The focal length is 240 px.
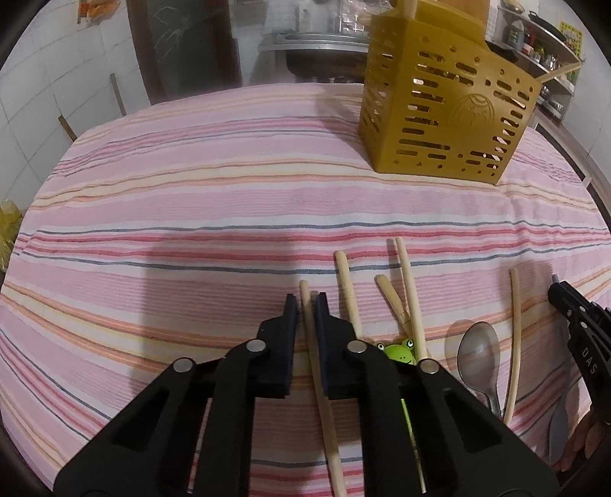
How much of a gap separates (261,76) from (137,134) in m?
1.278

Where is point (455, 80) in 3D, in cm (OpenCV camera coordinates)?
(10.6, -11.5, 11.1)

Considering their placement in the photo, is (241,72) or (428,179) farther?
(241,72)

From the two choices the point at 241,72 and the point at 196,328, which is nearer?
the point at 196,328

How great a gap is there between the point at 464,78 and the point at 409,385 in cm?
18.8

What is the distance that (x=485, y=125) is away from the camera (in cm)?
13.6

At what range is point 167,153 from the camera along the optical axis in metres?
0.197

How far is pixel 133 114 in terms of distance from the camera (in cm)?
27.3

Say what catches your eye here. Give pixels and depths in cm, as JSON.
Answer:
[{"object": "striped counter", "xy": [229, 199], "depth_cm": 16.2}, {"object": "yellow utensil holder", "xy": [447, 115], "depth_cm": 13.6}, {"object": "spoon", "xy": [479, 356], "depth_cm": 9.8}]

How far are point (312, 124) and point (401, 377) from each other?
9.09 inches

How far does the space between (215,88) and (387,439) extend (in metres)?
1.649

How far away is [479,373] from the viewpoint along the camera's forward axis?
9.2 cm

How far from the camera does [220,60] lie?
1.023 m

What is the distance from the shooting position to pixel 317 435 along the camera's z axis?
0.276 ft

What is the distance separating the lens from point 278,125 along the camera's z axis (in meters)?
0.219

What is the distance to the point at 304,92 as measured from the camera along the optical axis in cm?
27.0

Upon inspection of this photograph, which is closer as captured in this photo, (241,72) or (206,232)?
(206,232)

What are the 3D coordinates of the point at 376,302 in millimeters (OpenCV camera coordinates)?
(39, 32, 122)
